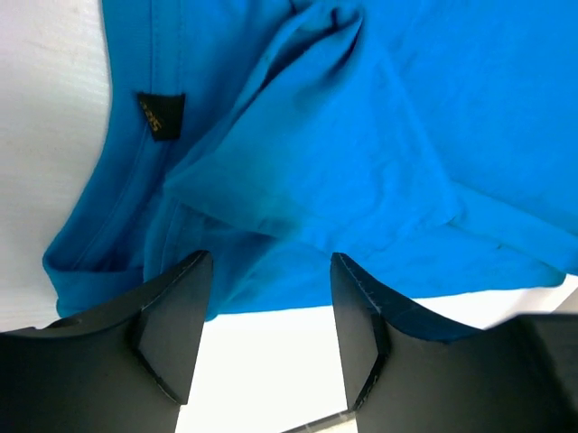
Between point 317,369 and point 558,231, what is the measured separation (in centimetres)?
31.6

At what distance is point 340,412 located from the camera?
447mm

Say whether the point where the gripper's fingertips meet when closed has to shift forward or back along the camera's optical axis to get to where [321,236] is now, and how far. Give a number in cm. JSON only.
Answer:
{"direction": "forward", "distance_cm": 4.7}

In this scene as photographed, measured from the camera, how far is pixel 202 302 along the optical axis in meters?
0.137

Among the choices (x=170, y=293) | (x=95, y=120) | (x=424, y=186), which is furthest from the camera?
(x=424, y=186)

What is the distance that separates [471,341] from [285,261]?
6.62 inches

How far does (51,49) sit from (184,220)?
0.075 metres

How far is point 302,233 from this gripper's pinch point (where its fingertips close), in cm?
4.0

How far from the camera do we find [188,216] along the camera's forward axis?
0.152m

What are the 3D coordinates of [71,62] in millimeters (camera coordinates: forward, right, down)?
(107, -64, -48)

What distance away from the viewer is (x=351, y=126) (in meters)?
0.156

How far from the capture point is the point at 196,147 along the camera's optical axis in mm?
137

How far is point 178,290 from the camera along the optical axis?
0.106 m

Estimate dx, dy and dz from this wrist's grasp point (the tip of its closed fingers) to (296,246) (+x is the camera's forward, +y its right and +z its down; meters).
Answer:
(0.055, 0.014, -0.001)

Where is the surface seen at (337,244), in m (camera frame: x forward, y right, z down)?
(0.208, 0.032, 0.014)

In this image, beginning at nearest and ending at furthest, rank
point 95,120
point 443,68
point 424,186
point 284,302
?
point 95,120, point 443,68, point 424,186, point 284,302

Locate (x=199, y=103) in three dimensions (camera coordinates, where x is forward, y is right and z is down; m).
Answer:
(0.132, -0.031, -0.044)

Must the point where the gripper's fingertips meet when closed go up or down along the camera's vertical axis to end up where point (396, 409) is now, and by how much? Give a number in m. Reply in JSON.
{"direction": "down", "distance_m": 0.020}

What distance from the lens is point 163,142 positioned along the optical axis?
13.2 cm

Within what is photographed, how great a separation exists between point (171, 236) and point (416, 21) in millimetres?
141

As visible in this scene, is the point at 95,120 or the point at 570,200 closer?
the point at 95,120

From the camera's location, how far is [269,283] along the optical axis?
214 millimetres

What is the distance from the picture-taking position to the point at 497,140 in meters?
0.238

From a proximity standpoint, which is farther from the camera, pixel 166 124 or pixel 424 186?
pixel 424 186

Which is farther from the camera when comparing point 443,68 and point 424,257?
point 424,257

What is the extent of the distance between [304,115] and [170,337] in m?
0.093
